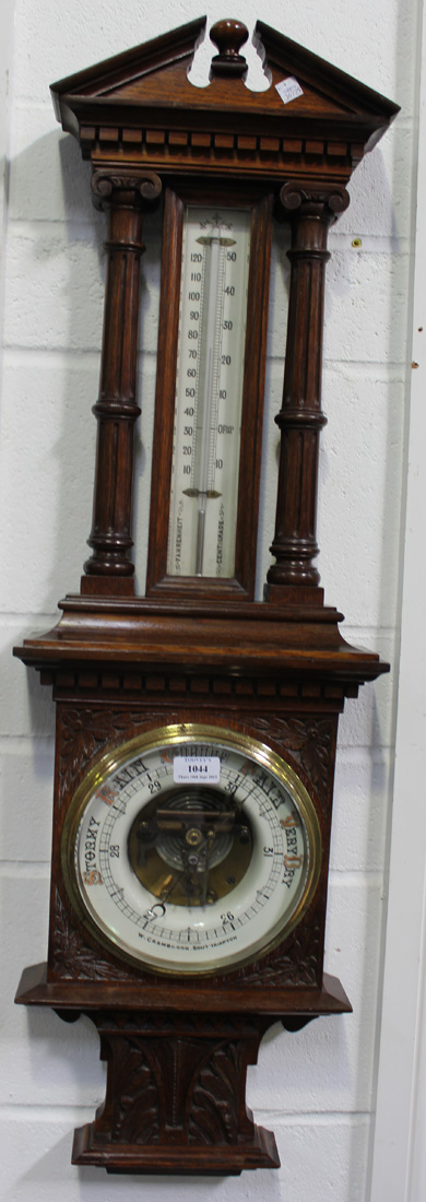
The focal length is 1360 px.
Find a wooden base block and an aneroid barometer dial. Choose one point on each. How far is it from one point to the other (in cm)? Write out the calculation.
Wooden base block: at (175, 1156), depth ≈ 107.8 cm
Aneroid barometer dial: at (192, 850), depth ≈ 106.3 cm
Gap across the image ≈ 24.7 cm
Depth gap = 107.8 - 106.3 = 1.5 cm
Distance = sqrt(gap across the image^2 + depth gap^2) = sqrt(24.7^2 + 1.5^2) = 24.7 cm
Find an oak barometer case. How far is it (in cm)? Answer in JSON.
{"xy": [201, 640], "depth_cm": 104.0}
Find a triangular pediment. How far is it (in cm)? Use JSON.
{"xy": [177, 60], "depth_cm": 104.9}
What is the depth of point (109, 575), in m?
1.056
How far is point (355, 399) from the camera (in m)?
1.134
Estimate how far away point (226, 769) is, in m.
1.057
